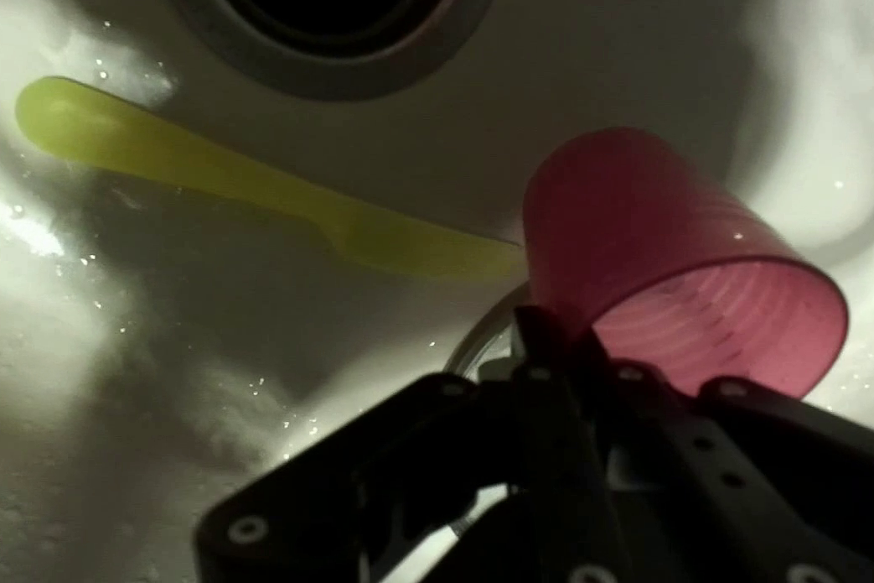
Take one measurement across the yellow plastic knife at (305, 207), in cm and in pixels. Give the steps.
Physical size ≈ 17.0 cm
Edges: (16, 100), (499, 279)
Apparent size = √((499 − 16)² + (279 − 100)²) = 515 px
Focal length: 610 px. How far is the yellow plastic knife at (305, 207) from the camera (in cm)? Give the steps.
Distance from the camera = focal length × physical size / apparent size = 610 × 17.0 / 515 = 20.1 cm
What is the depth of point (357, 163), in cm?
21.6
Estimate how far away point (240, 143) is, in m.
0.203
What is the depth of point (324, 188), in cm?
21.5
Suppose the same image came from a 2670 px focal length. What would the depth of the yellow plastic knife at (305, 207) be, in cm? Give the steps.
Distance from the camera = focal length × physical size / apparent size = 2670 × 17.0 / 515 = 88.1 cm
